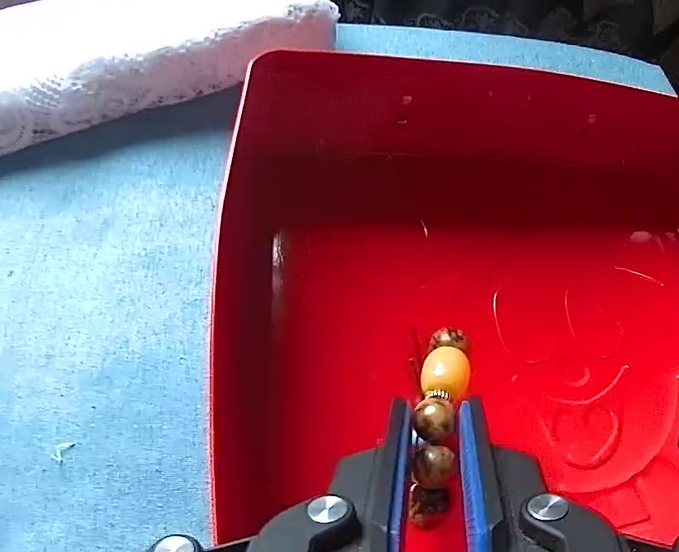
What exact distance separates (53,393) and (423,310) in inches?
6.88

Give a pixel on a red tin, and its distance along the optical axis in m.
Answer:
(227, 298), 0.163 m

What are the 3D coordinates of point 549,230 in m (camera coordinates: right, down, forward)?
(0.111, -0.024, 0.249)

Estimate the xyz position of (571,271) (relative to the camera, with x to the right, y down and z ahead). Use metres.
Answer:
(0.119, -0.002, 0.238)

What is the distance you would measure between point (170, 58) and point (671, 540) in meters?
0.35

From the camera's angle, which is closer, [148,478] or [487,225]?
[148,478]

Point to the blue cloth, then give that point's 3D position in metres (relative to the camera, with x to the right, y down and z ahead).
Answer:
(26,379), at (-0.148, 0.046, 0.198)

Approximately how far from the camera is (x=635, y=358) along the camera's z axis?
0.22 m

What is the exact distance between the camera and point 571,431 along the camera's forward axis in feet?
0.65

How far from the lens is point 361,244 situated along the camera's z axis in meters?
0.24

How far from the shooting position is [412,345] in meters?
0.22

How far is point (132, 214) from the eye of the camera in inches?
9.50

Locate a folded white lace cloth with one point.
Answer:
(92, 52)

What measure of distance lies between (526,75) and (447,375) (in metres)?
0.16

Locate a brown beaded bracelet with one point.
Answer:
(444, 373)

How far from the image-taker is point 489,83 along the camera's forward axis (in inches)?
8.70

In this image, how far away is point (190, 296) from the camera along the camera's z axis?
223mm

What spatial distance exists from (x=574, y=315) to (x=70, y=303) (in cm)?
24.5

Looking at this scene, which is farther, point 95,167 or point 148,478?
point 95,167

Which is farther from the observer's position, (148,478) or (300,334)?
(300,334)

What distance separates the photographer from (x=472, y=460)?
0.302 ft
